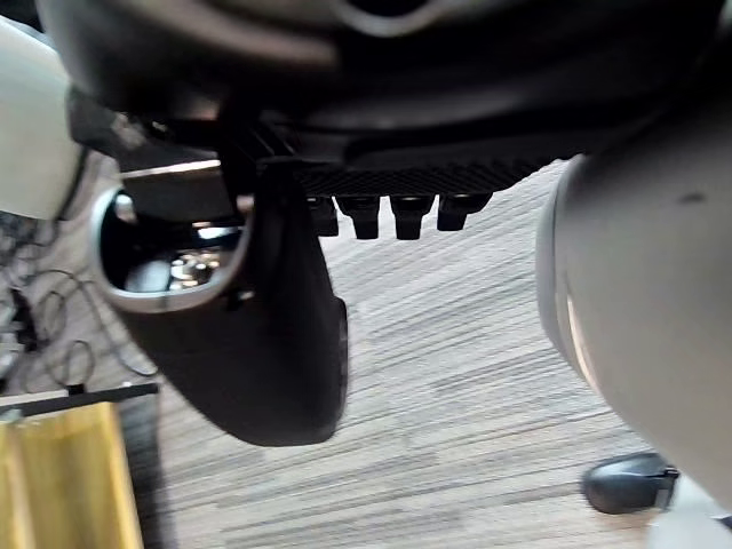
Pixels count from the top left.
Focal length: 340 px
nearer the camera, the point at (466, 294) or the point at (84, 478) ... The point at (466, 294)
farther from viewpoint the point at (31, 44) vs the point at (63, 192) ... The point at (63, 192)
the point at (365, 467) vs the point at (66, 360) nearer camera ... The point at (365, 467)
the point at (331, 522) distance from lens ... 0.64 meters
3D distance between the point at (365, 467) and the point at (66, 360) ... 0.86 meters
measured distance the point at (31, 44) to the point at (84, 478) ... 0.99 meters
